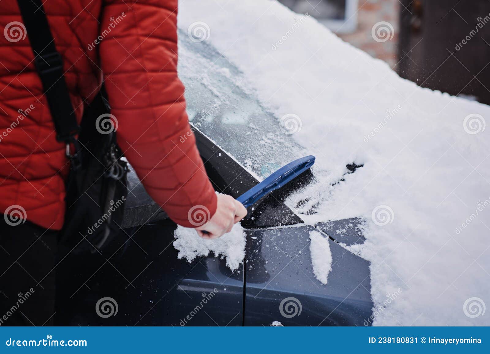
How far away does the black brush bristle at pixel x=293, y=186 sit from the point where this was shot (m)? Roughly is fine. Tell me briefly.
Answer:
Somewhere near 1.9 m.
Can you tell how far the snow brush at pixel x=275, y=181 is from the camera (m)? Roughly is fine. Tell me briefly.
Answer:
I'd estimate 1.8 m.
